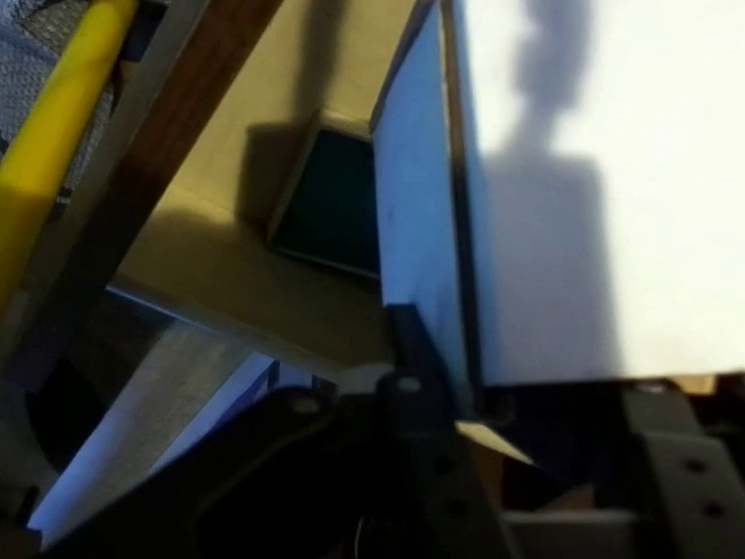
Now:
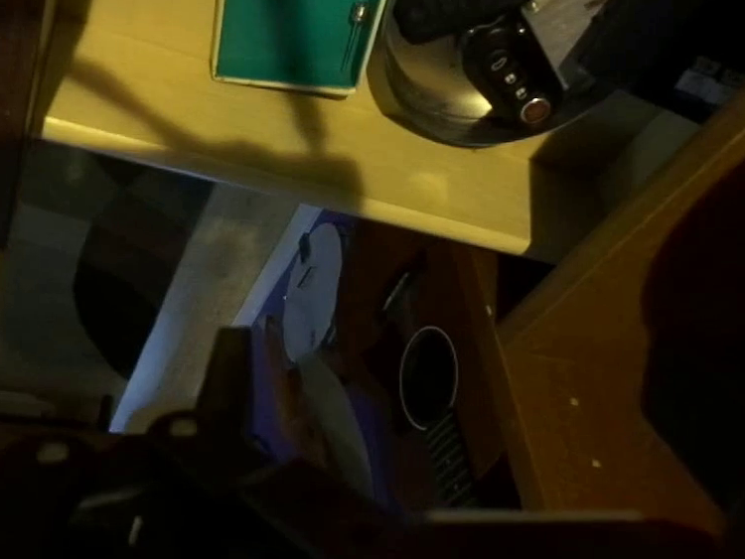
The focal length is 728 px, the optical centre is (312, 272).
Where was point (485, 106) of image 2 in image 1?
hidden
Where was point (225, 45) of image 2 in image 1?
[288, 218]
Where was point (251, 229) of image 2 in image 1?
[220, 344]
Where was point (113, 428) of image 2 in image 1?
[33, 523]
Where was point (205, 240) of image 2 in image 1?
[171, 346]
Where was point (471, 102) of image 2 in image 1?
hidden
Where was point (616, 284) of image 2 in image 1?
hidden
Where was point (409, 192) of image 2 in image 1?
hidden
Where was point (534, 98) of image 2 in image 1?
hidden
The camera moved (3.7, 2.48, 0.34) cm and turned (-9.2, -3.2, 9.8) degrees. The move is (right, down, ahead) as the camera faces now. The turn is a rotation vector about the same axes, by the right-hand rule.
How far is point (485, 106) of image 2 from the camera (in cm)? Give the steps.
In image 1: hidden, so can't triangulate
Depth ≈ 37.1 cm
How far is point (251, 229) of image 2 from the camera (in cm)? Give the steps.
In image 1: (220, 344)
Lens distortion: small
With the camera's turn undone = (220, 344) rotated by (9.2, 3.2, -9.8) degrees = (265, 238)
Parallax in x = 265 - 251 = 14 px
Pixels from centre = 265 - 312 = -47 px
Depth = (focal length × move right - pixels from centre × move ahead) / parallax = (728 × 3.7 - (-47) × 0.34) / 14 = (2693.6 - (-15.98)) / 14 = 2709.58 / 14 = 193.5 cm
